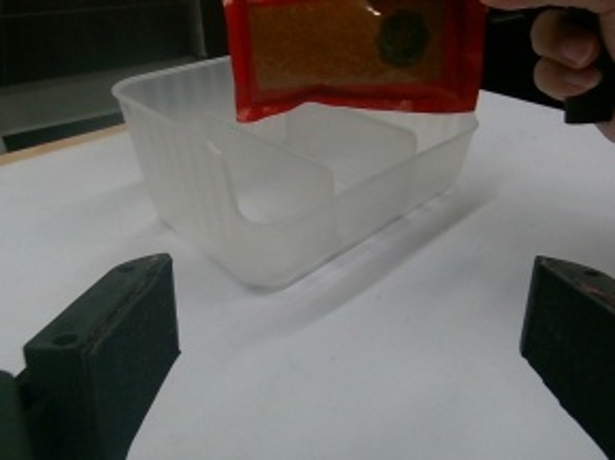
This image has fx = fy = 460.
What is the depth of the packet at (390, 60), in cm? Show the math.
Real size: about 14.7 cm
Opposite edges: (233, 60), (481, 60)
Size in pixels = 481 - 233 = 248 px
Depth = focal length * real size / size in pixels = 460 * 14.7 / 248 = 27.3 cm
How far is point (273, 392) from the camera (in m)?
0.215
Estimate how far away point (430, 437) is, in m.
0.198
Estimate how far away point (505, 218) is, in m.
0.338
